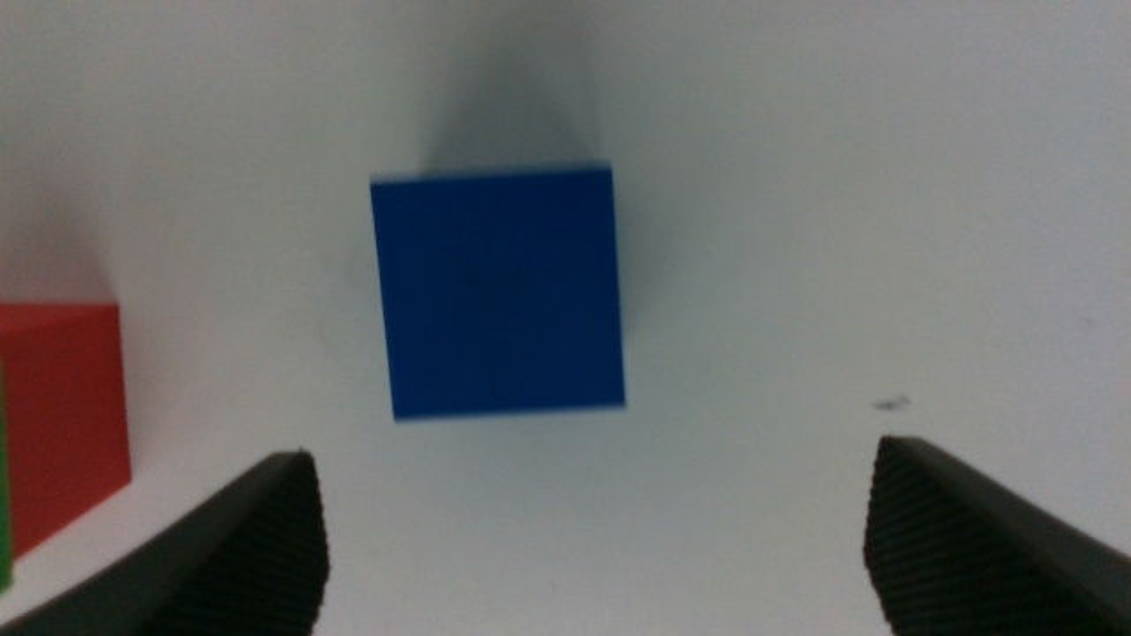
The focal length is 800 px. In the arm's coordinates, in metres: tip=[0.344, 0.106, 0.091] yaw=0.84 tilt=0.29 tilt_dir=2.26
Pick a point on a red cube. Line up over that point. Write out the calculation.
Red cube: pixel (60, 338)
Where the gripper would land: (571, 417)
Offset right in the image ≈ -0.121 m
Offset up in the image ≈ 0.024 m
Image right, in the arm's axes = (cos(yaw), sin(yaw)) = (cos(0.84), sin(0.84)) = (0.667, 0.745)
Image up, in the arm's axes = (-sin(yaw), cos(yaw)) = (-0.745, 0.667)
Move = offset right × image right + offset up × image up = -0.121 × (0.667, 0.745) + 0.024 × (-0.745, 0.667) = (-0.099, -0.074) m
New position = tip + move = (0.344, 0.106) + (-0.099, -0.074) = (0.245, 0.032) m
Length of the move = √((-0.099)² + (-0.074)²) = 0.124 m
Already lined up (within 0.02 m)? 0.124 ≥ 0.02, so no
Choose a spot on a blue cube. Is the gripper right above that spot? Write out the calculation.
Blue cube: pixel (497, 241)
Where the gripper would land: (571, 417)
Offset right in the image ≈ -0.017 m
Offset up in the image ≈ 0.046 m
Image right, in the arm's axes = (cos(yaw), sin(yaw)) = (cos(0.84), sin(0.84)) = (0.667, 0.745)
Image up, in the arm's axes = (-sin(yaw), cos(yaw)) = (-0.745, 0.667)
Move = offset right × image right + offset up × image up = -0.017 × (0.667, 0.745) + 0.046 × (-0.745, 0.667) = (-0.046, 0.018) m
New position = tip + move = (0.344, 0.106) + (-0.046, 0.018) = (0.298, 0.124) m
Length of the move = √((-0.046)² + 0.018²) = 0.049 m
Lined up (within 0.02 m)? 0.049 ≥ 0.02, so no
